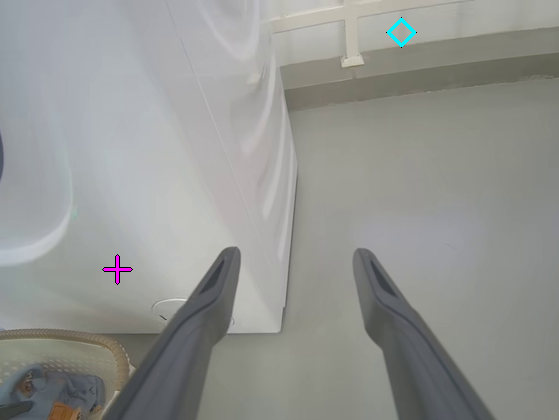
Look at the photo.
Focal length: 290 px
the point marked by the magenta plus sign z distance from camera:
32.5 cm
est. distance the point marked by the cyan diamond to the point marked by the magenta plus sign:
112.8 cm
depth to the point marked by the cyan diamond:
100.3 cm
